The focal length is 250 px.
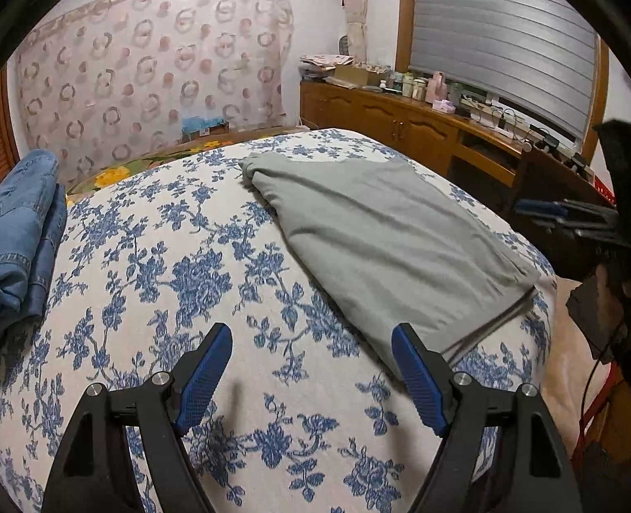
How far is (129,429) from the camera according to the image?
91mm

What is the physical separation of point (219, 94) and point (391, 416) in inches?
83.02

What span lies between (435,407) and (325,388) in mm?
78

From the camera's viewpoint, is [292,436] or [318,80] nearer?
[292,436]

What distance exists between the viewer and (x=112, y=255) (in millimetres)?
188

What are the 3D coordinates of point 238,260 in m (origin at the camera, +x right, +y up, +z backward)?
(-0.061, -0.003, -0.194)

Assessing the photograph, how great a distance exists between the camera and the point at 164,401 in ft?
0.193

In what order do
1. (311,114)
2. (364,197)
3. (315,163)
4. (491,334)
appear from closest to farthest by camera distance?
(491,334), (364,197), (315,163), (311,114)

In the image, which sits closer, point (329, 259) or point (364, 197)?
point (329, 259)

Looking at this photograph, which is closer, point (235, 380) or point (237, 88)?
point (235, 380)

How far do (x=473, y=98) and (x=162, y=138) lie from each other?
2.196 m

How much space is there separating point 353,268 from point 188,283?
122 millimetres

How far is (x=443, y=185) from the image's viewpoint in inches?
12.52

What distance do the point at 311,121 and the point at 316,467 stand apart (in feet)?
7.400

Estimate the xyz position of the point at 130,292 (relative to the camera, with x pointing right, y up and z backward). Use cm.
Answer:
(-14.5, -2.7, -16.1)

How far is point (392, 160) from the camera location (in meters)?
0.364

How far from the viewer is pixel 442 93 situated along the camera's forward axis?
1207 mm

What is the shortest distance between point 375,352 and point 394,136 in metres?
1.518

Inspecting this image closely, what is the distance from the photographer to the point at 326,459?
9.8 cm

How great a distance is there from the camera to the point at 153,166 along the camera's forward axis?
93.8 centimetres

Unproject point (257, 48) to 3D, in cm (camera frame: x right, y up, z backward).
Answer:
(-43.2, 161.5, -144.7)

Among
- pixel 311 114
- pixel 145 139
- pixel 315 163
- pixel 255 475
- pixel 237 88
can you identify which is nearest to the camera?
pixel 255 475

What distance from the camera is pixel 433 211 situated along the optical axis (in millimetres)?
231
